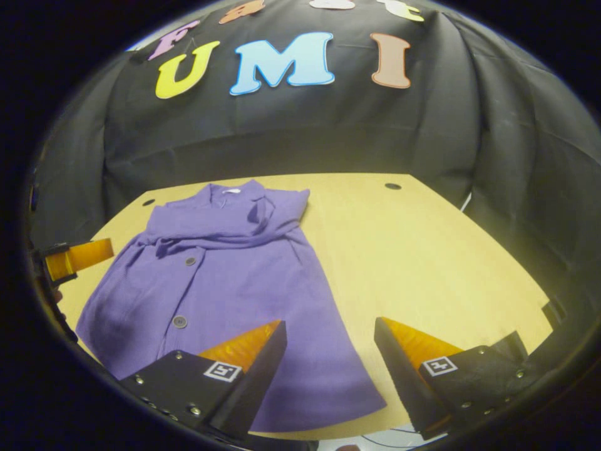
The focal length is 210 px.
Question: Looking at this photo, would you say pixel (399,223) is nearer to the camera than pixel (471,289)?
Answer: No.

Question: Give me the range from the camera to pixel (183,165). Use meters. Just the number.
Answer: 0.684

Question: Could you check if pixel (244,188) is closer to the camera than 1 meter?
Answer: Yes.

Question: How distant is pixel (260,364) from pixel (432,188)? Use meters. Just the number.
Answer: 0.816

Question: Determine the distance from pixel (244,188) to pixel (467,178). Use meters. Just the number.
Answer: 0.815

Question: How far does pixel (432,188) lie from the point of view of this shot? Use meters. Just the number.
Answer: 0.649

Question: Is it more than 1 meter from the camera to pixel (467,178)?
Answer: No.

